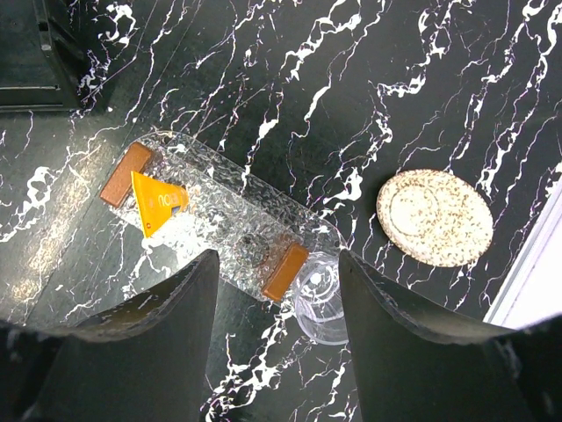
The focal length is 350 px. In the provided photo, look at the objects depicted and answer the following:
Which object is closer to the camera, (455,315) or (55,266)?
(455,315)

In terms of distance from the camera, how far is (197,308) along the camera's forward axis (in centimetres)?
10.8

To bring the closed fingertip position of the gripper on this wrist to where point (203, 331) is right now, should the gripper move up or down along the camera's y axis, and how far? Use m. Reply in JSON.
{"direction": "down", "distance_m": 0.020}

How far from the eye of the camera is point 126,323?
73 mm

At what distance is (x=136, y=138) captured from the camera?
14.72 inches

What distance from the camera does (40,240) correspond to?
368 mm

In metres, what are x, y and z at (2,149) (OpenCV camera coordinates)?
(-0.293, -0.068, 0.353)

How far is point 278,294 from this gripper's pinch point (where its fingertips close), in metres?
0.192

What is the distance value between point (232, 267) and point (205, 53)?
236 millimetres

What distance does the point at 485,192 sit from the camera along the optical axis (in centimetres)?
45.3

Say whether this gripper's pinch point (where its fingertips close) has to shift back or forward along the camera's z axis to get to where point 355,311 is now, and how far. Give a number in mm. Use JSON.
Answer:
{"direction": "back", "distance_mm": 33}

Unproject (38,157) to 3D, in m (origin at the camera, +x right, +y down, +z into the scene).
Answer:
(-0.260, -0.060, 0.359)

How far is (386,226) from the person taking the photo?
1.367 ft

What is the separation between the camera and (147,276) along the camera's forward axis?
0.390m

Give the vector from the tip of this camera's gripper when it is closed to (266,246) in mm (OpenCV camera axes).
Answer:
(-16, 12, 188)

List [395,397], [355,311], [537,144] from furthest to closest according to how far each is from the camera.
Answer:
[537,144] → [355,311] → [395,397]

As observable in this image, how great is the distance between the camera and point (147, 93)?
0.372m

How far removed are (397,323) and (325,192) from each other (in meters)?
0.346

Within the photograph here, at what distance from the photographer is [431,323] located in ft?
0.233

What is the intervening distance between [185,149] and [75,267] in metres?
0.178

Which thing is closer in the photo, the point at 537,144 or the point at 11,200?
the point at 11,200

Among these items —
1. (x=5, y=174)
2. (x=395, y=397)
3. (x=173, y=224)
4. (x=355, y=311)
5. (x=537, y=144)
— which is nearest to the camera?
(x=395, y=397)

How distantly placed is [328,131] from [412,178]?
0.120m

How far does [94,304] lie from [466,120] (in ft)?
1.651

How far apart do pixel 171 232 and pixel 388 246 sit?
0.872 ft

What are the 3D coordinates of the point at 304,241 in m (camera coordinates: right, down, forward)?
(0.024, 0.032, 0.415)

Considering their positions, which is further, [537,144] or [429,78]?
[537,144]
